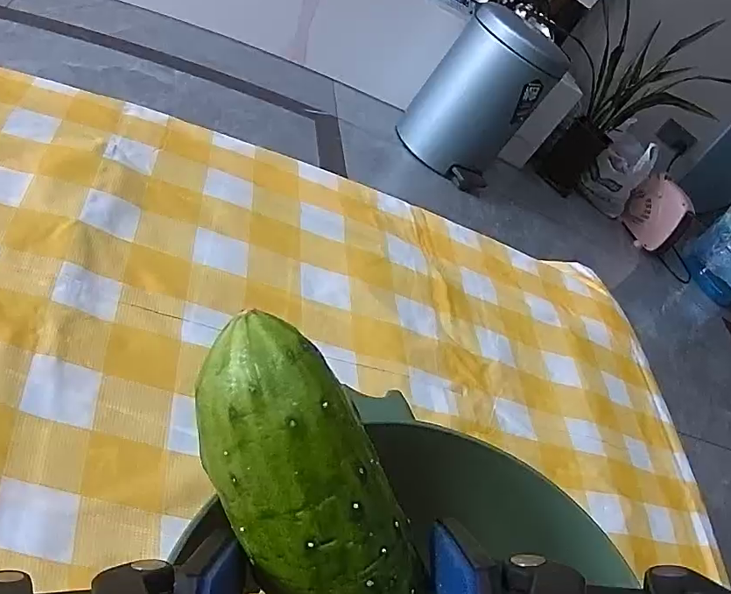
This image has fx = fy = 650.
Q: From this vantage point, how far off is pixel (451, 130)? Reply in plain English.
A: It's 149.7 centimeters away.
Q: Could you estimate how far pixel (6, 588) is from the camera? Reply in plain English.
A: I'd say 8.1 centimeters.
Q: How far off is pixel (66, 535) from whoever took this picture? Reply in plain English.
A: Close to 20.2 centimeters.
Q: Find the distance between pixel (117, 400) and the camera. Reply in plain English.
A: Roughly 25.1 centimeters.
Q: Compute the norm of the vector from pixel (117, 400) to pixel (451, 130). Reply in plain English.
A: I'd say 135.4 centimeters.
